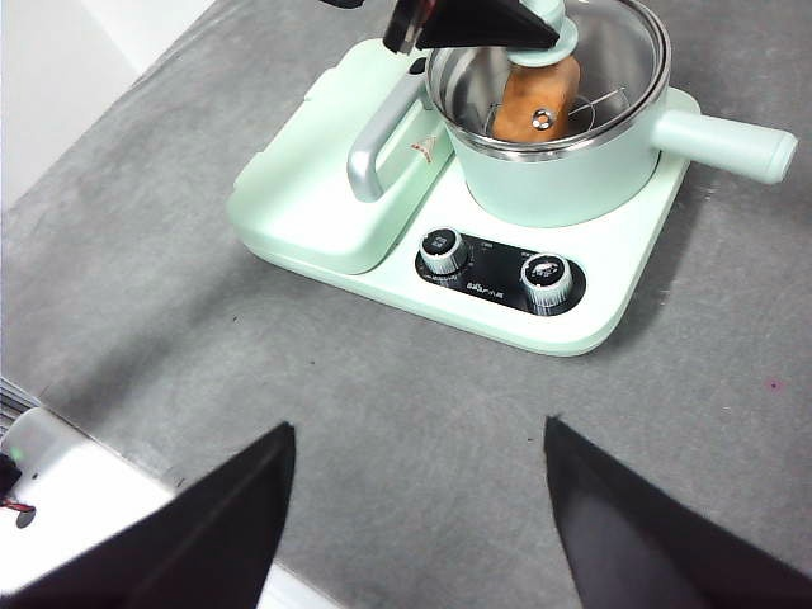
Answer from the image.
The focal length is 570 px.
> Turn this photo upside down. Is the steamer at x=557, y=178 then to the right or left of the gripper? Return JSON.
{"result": "left"}
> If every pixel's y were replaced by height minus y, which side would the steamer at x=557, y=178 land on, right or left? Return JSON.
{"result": "right"}
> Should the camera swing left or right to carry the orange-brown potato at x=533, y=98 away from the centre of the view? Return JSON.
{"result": "left"}
